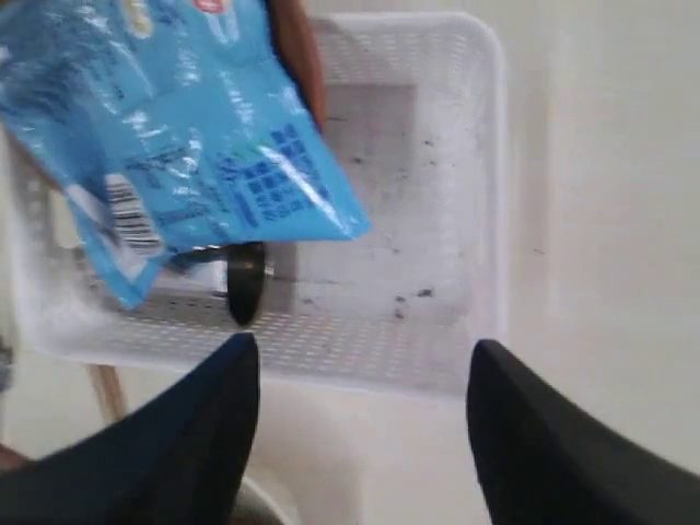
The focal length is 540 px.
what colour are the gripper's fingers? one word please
black

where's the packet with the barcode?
it's in the left part of the basket, on top of some other things.

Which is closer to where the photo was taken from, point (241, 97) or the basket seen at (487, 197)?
Point (241, 97).

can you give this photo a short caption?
a gripper hovers over a plastic basket with a shiny packet and a few other items in it.

